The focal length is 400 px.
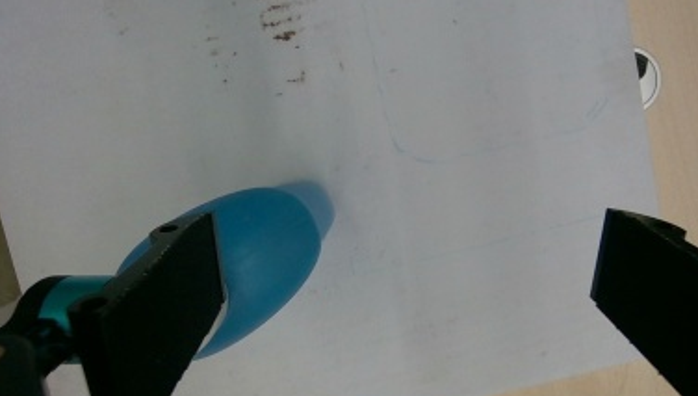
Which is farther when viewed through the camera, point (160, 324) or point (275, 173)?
point (275, 173)

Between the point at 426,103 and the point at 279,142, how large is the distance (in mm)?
115

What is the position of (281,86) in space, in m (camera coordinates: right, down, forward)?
(-0.051, -0.084, 0.305)

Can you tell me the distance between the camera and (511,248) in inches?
12.32

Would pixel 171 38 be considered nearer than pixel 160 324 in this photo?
No

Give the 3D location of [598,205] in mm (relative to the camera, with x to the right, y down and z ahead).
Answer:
(198, 6, 311)

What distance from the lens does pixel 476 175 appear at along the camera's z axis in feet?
1.015

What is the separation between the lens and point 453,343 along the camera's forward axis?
1.041 feet

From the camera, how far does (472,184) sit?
0.310 meters

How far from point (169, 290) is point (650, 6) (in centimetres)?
40.8

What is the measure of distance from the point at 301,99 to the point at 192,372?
0.229m

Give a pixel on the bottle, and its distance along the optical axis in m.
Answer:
[258,257], 0.140 m

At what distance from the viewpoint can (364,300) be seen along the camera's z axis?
31.5 cm

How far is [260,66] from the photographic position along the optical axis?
30.4 cm

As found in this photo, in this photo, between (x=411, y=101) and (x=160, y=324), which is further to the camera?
(x=411, y=101)

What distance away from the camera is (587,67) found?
30.5 centimetres

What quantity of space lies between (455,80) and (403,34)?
0.173 ft

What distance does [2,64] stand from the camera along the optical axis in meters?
0.303
